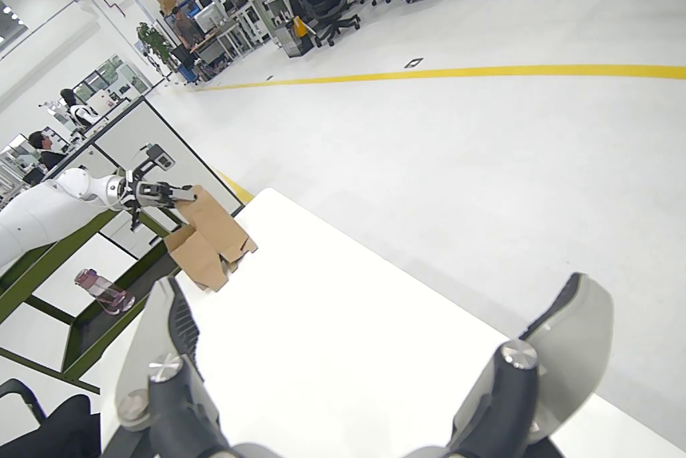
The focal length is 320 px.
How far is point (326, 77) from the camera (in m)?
2.806
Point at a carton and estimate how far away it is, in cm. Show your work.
Position in the image: (210, 245)
Edges: (179, 265), (230, 214)
Apparent size = √((230 − 179)² + (265 − 214)²) = 72 px
True size ≈ 14.7 cm
Depth = focal length × true size / apparent size = 320 × 14.7 / 72 = 65.3 cm
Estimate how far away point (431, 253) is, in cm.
124.8
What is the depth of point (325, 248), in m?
0.575
